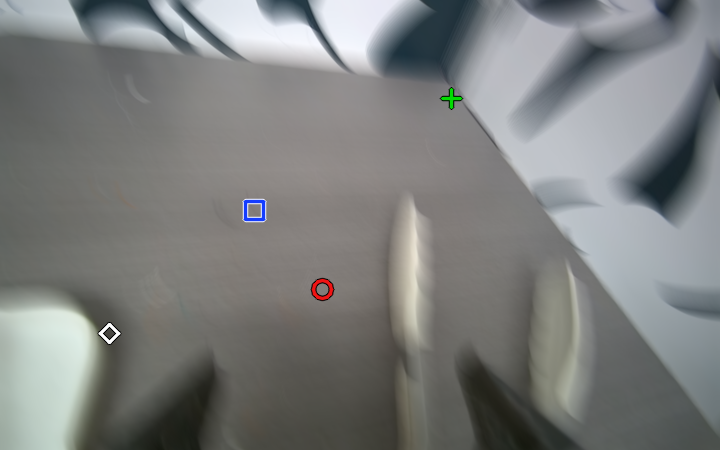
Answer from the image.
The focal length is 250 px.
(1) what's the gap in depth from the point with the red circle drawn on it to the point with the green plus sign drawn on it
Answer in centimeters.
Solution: 19.7
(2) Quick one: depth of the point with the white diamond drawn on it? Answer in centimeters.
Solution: 13.0
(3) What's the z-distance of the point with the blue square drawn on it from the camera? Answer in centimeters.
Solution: 19.0
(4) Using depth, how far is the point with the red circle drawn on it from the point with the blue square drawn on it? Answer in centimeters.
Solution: 7.7
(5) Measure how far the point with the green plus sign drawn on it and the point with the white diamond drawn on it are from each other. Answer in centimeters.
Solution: 42.4
